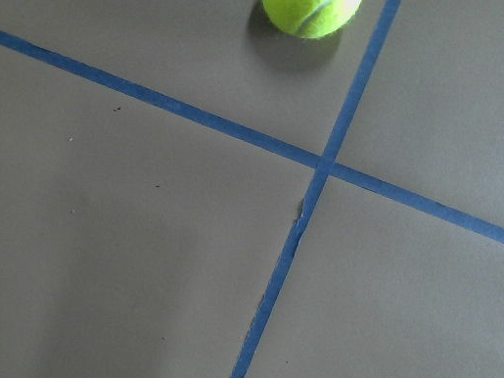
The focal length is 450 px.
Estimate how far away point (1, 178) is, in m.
0.34
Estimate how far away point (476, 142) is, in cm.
32.8
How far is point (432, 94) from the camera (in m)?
0.33
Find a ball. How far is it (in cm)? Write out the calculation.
Pixel: (300, 19)
Opposite edges: (270, 19), (348, 19)
Size in the image = 348 − 270 = 78 px
Real size ≈ 5.1 cm
Distance = focal length × real size / size in the image = 450 × 5.1 / 78 = 29.4 cm
